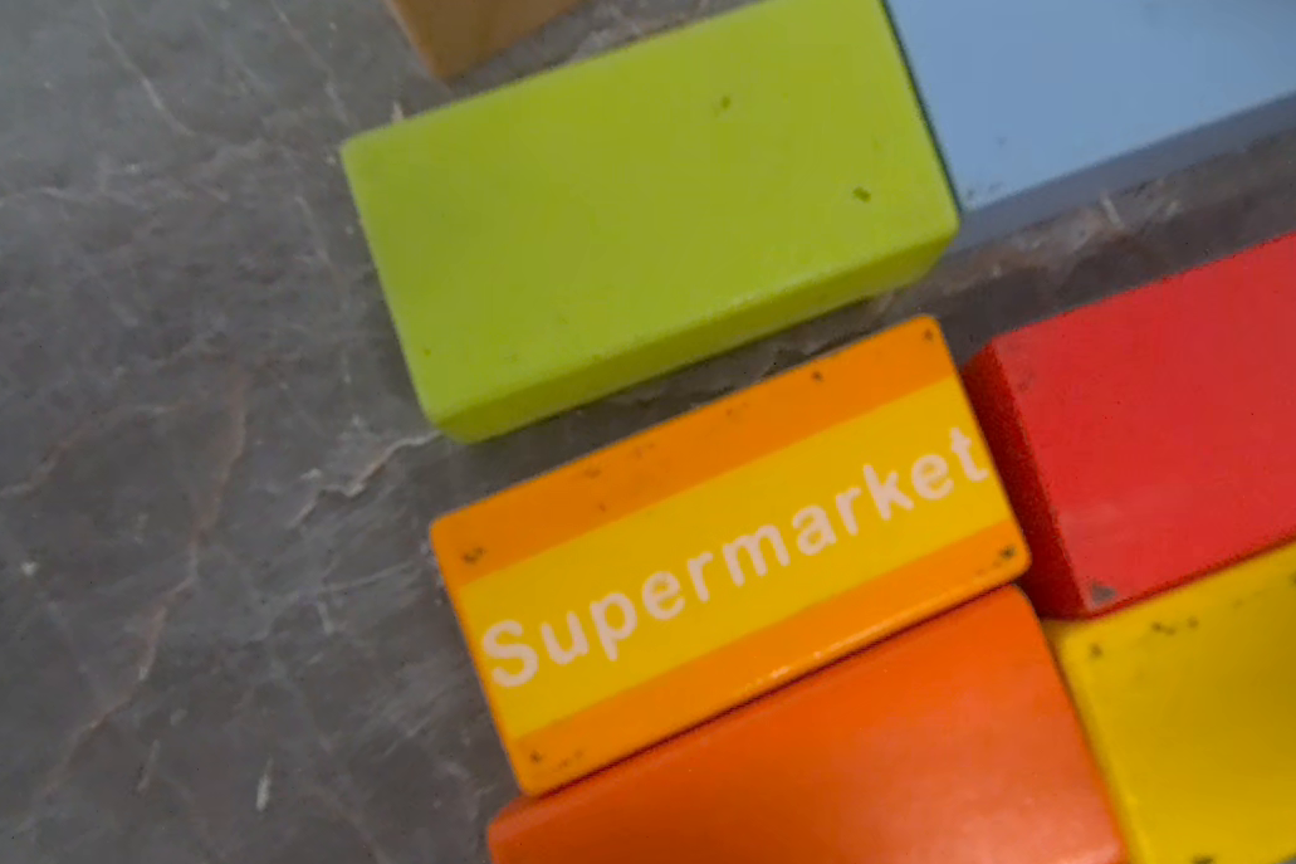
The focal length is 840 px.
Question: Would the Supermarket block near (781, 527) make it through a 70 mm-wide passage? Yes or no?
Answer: yes

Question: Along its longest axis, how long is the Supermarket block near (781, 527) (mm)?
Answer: 57 mm

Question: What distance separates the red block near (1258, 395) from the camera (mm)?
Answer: 91 mm

